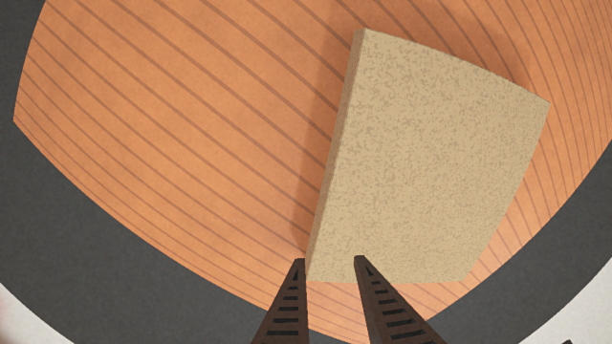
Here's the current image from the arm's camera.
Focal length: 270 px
Check: pixel (416, 113) nearer than 11 cm to camera? Return JSON.
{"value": false}
Give me the depth of the box near (419, 162). (in centimeters) Return JSON.
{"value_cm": 17}
I want to know how far pixel (86, 293) is from the camera. (in centimeters) Return JSON.
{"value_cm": 151}
